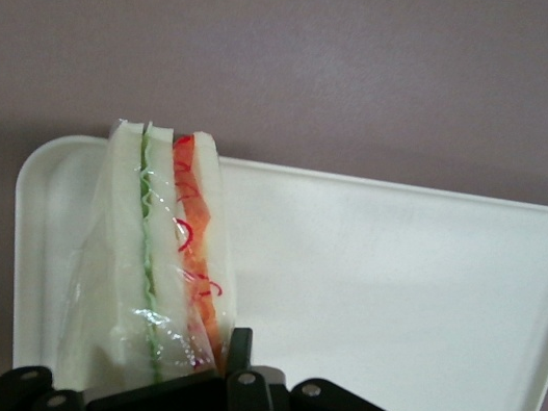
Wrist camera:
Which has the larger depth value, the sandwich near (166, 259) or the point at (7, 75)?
point at (7, 75)
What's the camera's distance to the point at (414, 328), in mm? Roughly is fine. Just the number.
293
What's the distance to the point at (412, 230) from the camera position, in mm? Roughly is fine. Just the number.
275
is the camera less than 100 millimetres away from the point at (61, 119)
No.
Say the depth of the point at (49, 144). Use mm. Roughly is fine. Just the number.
227
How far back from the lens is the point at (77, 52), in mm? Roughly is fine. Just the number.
222
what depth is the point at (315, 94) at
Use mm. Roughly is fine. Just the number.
245
